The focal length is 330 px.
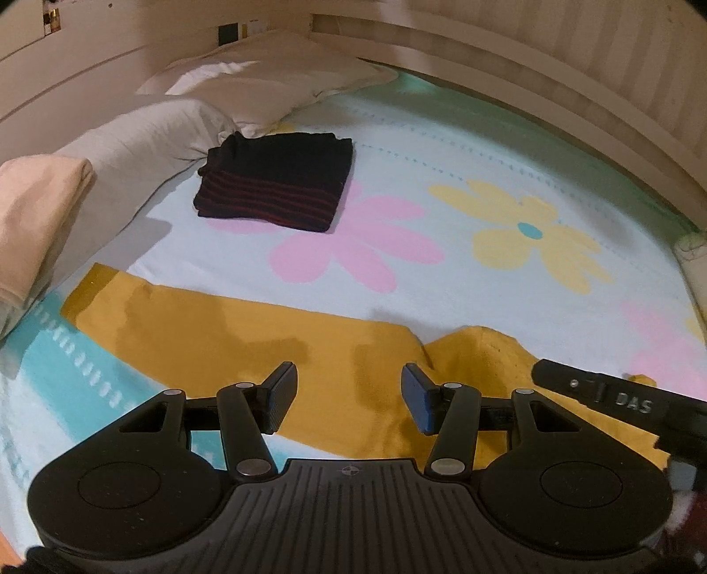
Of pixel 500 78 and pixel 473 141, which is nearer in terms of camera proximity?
pixel 473 141

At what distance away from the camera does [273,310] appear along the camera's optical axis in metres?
0.307

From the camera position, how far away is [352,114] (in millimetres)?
624

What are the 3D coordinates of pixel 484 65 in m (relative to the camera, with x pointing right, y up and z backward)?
(0.389, 0.682, -0.735)

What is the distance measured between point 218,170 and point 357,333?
30.4cm

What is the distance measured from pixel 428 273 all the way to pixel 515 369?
0.476 ft

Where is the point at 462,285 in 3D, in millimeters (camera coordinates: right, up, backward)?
(127, 14, -366)

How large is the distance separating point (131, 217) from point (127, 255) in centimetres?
6.7

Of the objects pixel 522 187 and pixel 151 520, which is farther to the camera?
pixel 522 187

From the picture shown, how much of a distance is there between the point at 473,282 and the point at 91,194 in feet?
1.563

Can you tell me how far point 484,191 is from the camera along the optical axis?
505 mm

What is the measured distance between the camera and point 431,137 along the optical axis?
1.977 feet

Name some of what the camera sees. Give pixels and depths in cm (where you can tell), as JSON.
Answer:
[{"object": "flowered bed sheet", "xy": [442, 155], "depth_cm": 56.1}, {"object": "peach cloth", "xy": [36, 212]}]

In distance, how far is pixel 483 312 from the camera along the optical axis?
1.134 ft

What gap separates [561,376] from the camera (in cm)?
12.1

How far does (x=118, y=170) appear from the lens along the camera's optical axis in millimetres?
323

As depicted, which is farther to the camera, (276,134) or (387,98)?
(387,98)

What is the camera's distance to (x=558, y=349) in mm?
326
